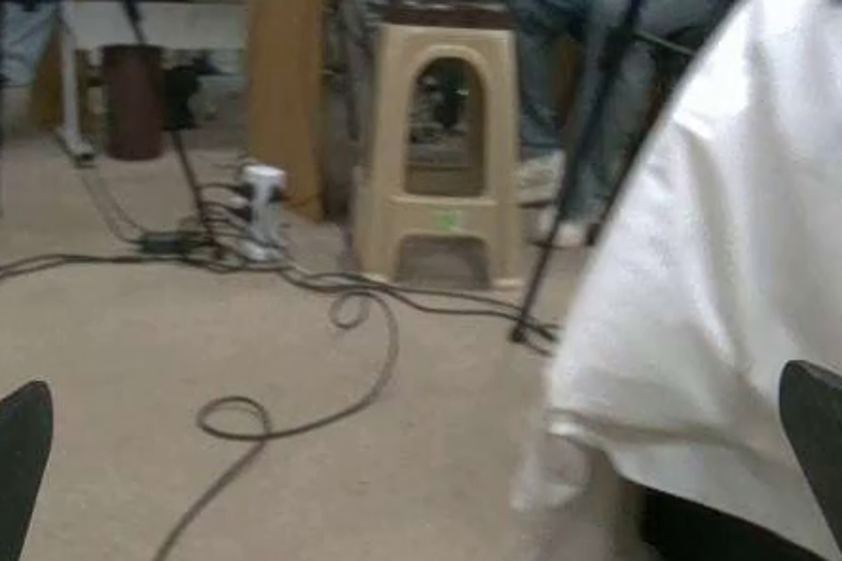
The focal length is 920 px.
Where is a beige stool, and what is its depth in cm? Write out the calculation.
Location: (425, 33)
Edges: (370, 144), (516, 144)
Size in pixels = 516 − 370 = 146 px
Actual size ≈ 31.0 cm
Depth = focal length × actual size ÷ size in pixels = 920 × 31.0 ÷ 146 = 195.3 cm
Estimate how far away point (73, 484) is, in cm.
120.0
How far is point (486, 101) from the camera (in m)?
1.946
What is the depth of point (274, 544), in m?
1.113
